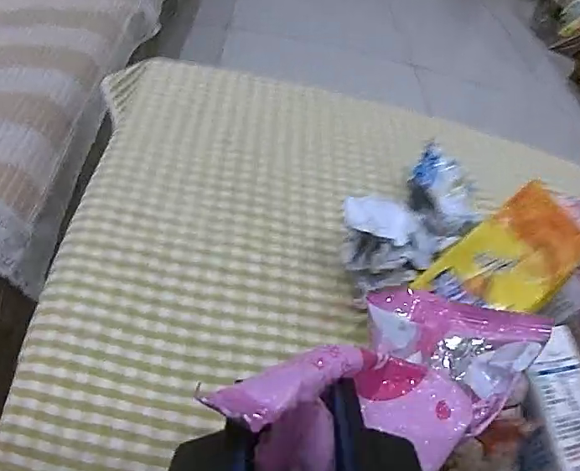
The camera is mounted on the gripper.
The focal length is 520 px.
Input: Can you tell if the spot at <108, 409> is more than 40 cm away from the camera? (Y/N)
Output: N
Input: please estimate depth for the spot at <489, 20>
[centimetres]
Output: About 211.2 cm.
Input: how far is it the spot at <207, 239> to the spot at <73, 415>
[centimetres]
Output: About 14.0 cm apart.
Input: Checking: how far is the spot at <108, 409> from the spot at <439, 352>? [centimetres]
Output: roughly 17.1 cm
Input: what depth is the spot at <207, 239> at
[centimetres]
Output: Depth: 32.5 cm.
